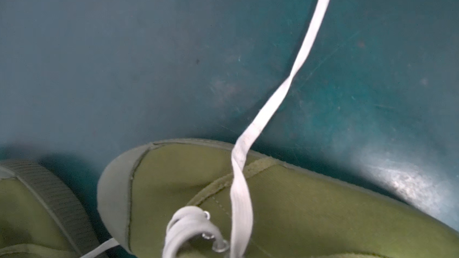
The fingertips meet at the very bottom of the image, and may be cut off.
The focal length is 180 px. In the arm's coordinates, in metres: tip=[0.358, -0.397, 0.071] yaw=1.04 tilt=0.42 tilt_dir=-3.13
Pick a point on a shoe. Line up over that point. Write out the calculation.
Shoe: at (45, 232)
Where the gripper would land: (271, 210)
Offset right in the image ≈ -0.199 m
Offset up in the image ≈ -0.024 m
Image right, in the arm's axes = (cos(yaw), sin(yaw)) = (cos(1.04), sin(1.04)) = (0.506, 0.862)
Image up, in the arm's axes = (-sin(yaw), cos(yaw)) = (-0.862, 0.506)
Move = offset right × image right + offset up × image up = -0.199 × (0.506, 0.862) + (-0.024) × (-0.862, 0.506) = (-0.080, -0.184) m
Goal = tip + move = (0.358, -0.397) + (-0.080, -0.184) = (0.278, -0.581) m
Distance to move = √((-0.080)² + (-0.184)²) = 0.201 m
Lined up before moving (within 0.02 m)? 0.201 ≥ 0.02, so no
